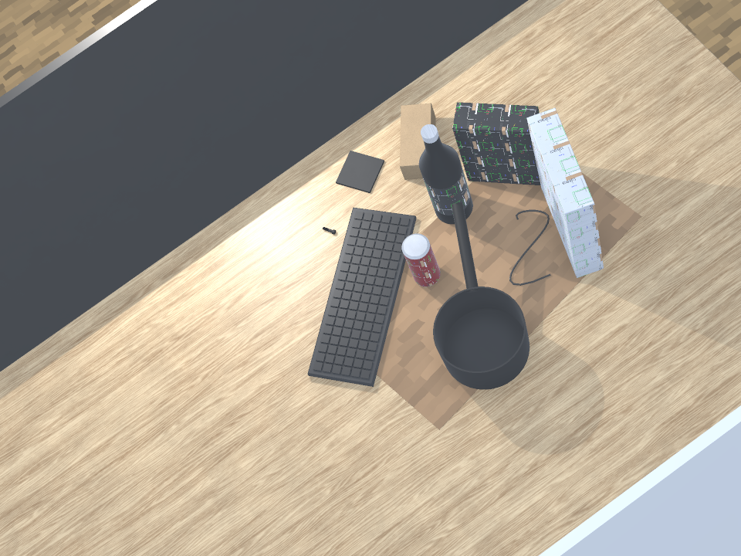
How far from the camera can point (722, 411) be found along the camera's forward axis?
265.9 centimetres

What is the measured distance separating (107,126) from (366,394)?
0.72 metres

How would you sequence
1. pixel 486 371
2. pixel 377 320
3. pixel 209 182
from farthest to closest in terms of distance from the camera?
1. pixel 209 182
2. pixel 377 320
3. pixel 486 371

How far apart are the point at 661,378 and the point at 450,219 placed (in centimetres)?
51.4

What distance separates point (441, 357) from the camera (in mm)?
2707

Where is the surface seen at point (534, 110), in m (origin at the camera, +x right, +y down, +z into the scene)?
(0.302, -0.309, 2.741)

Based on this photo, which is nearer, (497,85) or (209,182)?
(497,85)

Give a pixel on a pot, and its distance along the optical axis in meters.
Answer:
[480, 327], 2.812 meters

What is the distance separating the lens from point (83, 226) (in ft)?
10.11

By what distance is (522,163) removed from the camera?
2840 millimetres

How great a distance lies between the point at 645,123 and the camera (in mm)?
2924

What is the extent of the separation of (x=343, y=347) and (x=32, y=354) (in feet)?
2.11

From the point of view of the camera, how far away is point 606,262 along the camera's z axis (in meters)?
2.82

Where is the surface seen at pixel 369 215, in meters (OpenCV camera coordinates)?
(-0.002, -0.123, 2.943)

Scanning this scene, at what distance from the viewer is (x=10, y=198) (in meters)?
2.88

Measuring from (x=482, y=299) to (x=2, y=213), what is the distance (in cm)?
94.7

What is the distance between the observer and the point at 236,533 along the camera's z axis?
9.013 ft

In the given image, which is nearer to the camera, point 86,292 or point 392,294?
point 392,294

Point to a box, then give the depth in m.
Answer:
(566, 192), 2.589 m
